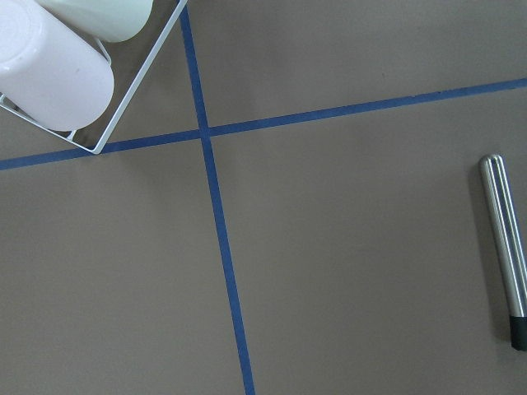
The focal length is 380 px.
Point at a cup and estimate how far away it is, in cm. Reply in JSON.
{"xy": [55, 77], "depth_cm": 25.5}
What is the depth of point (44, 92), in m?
0.258
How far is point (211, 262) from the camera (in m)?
0.393
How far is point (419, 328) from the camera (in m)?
0.406
